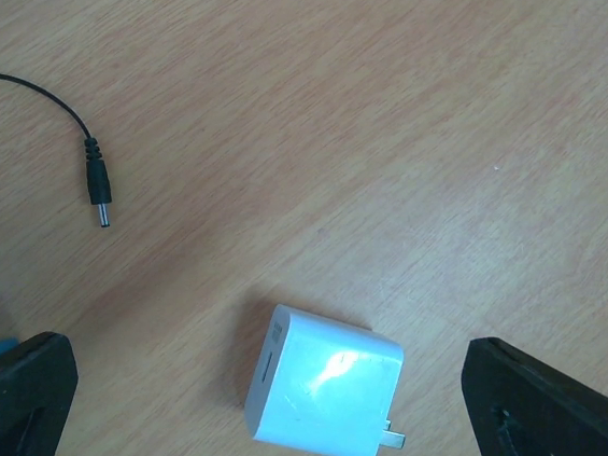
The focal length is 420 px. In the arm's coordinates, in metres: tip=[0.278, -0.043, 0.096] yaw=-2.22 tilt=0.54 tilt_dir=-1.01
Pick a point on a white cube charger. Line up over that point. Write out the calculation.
White cube charger: pixel (326, 376)
Spot straight below the gripper: (228, 298)
Gap right in the picture ≈ 0.035 m
Gap up in the picture ≈ -0.026 m
Picture right, in the arm's axes = (cos(yaw), sin(yaw)) = (cos(-2.22), sin(-2.22)) = (-0.605, -0.797)
Picture up, in the arm's axes = (-sin(yaw), cos(yaw)) = (0.797, -0.605)
Move = gap right * picture right + gap up * picture up = 0.035 * (-0.605, -0.797) + (-0.026) * (0.797, -0.605) = (-0.042, -0.012) m
New position = tip + move = (0.278, -0.043) + (-0.042, -0.012) = (0.236, -0.055) m
Distance to move = sqrt((-0.042)^2 + (-0.012)^2) = 0.044 m
Lined up before moving (within 0.02 m)? 0.044 >= 0.02, so no
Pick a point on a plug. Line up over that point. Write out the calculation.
Plug: pixel (96, 171)
Spot straight below the gripper: (228, 298)
Gap right in the picture ≈ -0.053 m
Gap up in the picture ≈ 0.051 m
Picture right, in the arm's axes = (cos(yaw), sin(yaw)) = (cos(-2.22), sin(-2.22)) = (-0.605, -0.797)
Picture up, in the arm's axes = (-sin(yaw), cos(yaw)) = (0.797, -0.605)
Move = gap right * picture right + gap up * picture up = -0.053 * (-0.605, -0.797) + 0.051 * (0.797, -0.605) = (0.073, 0.011) m
New position = tip + move = (0.278, -0.043) + (0.073, 0.011) = (0.351, -0.032) m
Distance to move = sqrt(0.073^2 + 0.011^2) = 0.074 m
Lined up before moving (within 0.02 m)? 0.074 >= 0.02, so no
